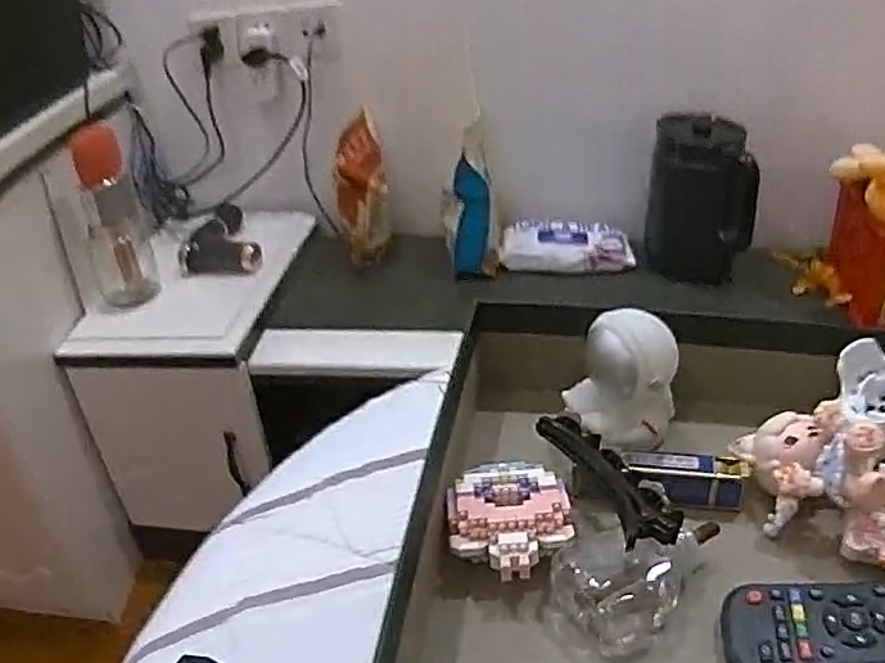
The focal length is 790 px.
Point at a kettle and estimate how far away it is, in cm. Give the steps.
Pixel: (705, 177)
Edges: (649, 192), (755, 203)
Apparent size = √((755 − 649)² + (203 − 192)²) = 107 px
Physical size ≈ 15.2 cm
Distance = focal length × physical size ÷ apparent size = 790 × 15.2 ÷ 107 = 112.2 cm
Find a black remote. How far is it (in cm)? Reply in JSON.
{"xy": [784, 630], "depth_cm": 29.9}
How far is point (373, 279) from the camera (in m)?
1.14
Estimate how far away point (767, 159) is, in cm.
116.8
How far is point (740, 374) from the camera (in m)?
0.41
